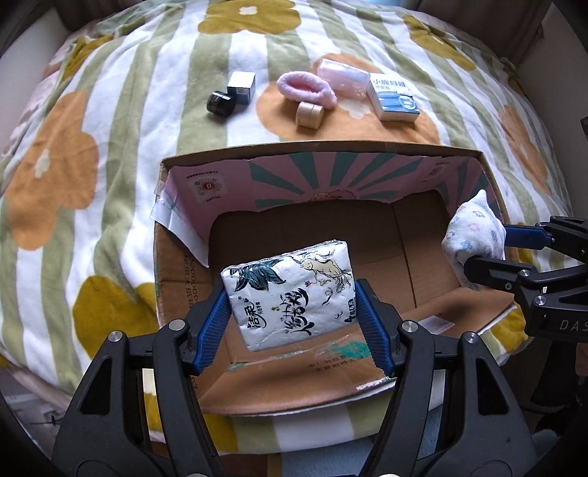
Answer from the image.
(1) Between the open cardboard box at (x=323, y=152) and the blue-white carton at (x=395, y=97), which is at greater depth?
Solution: the blue-white carton
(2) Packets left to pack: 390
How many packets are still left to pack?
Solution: There are 390 packets left to pack.
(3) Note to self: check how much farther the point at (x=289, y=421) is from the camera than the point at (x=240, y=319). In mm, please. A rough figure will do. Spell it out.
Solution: ninety-four millimetres
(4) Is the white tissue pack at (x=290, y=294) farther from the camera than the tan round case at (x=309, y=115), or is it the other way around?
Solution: the tan round case
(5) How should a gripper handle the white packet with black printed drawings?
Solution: Hold it gently by its two sides so the soft wrapper isn't crushed or torn.
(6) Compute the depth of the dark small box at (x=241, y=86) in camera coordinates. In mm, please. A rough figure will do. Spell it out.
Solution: two hundred fifty-six millimetres
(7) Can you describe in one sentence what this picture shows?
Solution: Two black grippers with blue pads hold white printed packets over an open cardboard box on a floral, striped cloth, with several small items lying beyond the box.
